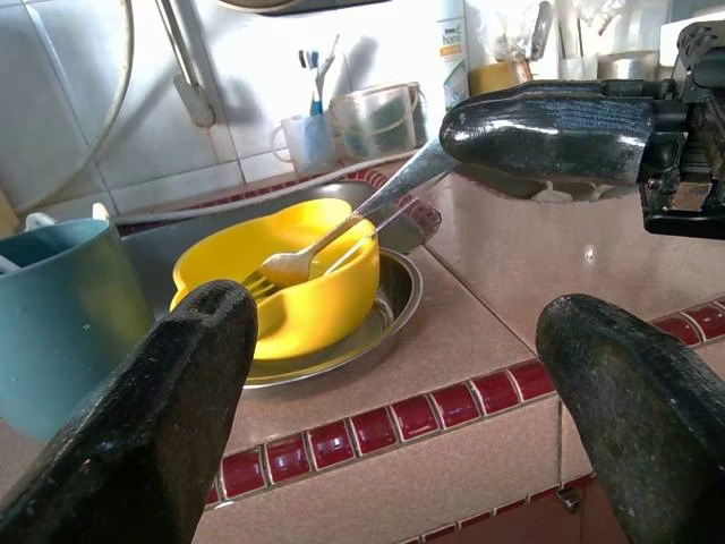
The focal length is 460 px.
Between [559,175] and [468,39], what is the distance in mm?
640

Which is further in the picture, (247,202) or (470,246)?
(247,202)

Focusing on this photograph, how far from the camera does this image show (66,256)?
0.632ft

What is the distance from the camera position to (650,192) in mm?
149

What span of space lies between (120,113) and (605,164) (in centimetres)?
65.9

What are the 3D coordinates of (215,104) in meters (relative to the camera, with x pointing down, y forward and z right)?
(-0.236, 0.653, -0.214)

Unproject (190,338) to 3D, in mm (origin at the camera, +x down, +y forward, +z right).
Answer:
(11, 72, -28)

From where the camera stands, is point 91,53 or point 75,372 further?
point 91,53

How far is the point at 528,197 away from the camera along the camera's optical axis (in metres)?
0.418

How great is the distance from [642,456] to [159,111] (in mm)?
703

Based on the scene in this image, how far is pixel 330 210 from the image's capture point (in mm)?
303

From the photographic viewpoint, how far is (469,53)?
2.331 feet

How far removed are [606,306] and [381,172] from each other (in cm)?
53.2

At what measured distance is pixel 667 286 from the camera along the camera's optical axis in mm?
255

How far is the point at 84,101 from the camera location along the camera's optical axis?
2.004ft

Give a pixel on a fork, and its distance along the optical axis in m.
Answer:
[330,240], 0.263 m

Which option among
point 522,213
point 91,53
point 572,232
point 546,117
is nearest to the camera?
point 546,117

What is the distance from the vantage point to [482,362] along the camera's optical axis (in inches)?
9.01
